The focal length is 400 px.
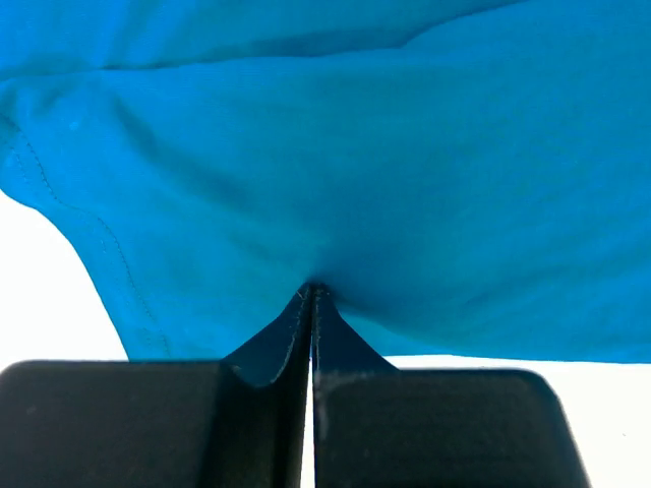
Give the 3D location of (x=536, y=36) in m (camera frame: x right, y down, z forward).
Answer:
(0.047, -0.048, 0.090)

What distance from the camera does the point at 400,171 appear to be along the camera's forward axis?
116 mm

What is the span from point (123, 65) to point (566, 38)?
0.121 meters

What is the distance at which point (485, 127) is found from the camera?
10.3cm

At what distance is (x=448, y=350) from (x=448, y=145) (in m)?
0.076

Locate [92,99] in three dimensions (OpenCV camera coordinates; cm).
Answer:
(-7.7, -4.7, 12.5)

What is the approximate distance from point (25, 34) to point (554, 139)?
157 millimetres

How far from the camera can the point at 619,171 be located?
0.101m

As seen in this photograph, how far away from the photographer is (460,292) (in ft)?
0.429

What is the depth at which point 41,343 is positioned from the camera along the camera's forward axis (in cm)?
21.4

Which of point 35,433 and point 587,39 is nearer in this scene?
point 35,433

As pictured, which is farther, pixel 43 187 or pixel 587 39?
pixel 43 187

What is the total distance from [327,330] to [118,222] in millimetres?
99

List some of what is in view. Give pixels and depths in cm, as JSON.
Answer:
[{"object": "shirt", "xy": [356, 153], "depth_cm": 11.6}]

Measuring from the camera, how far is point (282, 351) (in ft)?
0.290

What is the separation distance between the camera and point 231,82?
113 mm

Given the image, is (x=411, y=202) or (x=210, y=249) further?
(x=210, y=249)

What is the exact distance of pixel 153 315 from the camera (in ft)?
0.575
